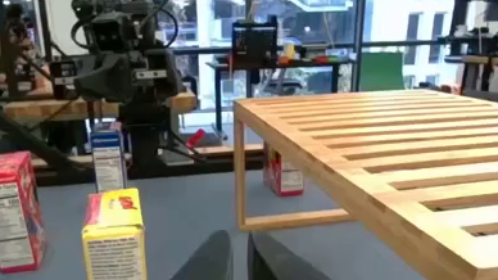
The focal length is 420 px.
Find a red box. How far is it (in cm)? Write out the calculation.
Position in the image: (5, 172)
Endpoints: (2, 154), (23, 270)
Apparent size = sqrt((23 - 2)^2 + (270 - 154)^2) = 118 px
True size: about 13.2 cm
Depth = focal length * true size / apparent size = 420 * 13.2 / 118 = 47.0 cm
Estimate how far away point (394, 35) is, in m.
4.288
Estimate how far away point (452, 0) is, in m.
4.288
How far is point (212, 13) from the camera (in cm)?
384.6
